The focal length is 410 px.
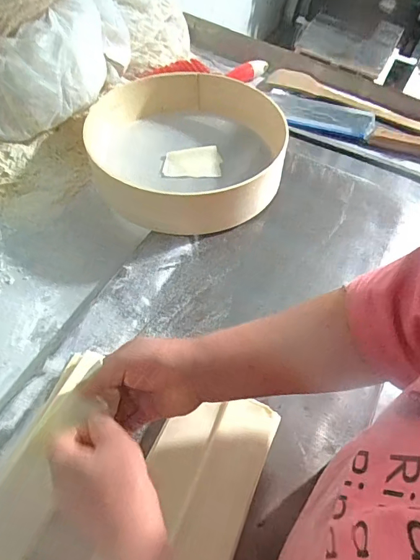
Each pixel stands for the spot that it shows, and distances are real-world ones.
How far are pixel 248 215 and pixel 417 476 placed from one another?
1.505 feet

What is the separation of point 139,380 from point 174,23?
2.520ft

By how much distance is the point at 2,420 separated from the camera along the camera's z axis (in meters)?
0.446

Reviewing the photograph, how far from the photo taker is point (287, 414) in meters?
0.476

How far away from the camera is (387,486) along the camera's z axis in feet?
0.690

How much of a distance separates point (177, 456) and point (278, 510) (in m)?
0.119

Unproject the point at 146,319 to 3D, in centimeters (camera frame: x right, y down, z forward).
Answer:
(-8.0, 5.0, 52.3)

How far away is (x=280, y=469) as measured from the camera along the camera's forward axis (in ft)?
1.456

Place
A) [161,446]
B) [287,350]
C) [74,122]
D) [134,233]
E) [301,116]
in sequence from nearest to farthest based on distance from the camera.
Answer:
[287,350] → [161,446] → [134,233] → [74,122] → [301,116]

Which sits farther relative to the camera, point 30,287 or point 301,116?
point 301,116

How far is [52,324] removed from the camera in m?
0.535

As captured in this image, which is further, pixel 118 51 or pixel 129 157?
pixel 118 51

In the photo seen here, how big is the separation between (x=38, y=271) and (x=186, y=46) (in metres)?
0.581

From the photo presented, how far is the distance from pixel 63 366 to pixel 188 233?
246 millimetres

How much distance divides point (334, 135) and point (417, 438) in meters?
0.674

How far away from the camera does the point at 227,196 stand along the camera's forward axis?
557 millimetres

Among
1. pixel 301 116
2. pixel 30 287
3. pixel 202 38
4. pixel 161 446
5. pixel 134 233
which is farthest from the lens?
pixel 202 38

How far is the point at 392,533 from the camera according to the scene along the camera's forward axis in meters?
0.174

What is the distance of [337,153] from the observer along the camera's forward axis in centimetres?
74.1

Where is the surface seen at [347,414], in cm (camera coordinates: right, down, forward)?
(16.4, 16.0, 49.0)

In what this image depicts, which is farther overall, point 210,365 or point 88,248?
point 88,248

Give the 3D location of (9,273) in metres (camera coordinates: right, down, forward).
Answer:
(-0.272, -0.009, 0.567)

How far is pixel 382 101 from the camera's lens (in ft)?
2.733
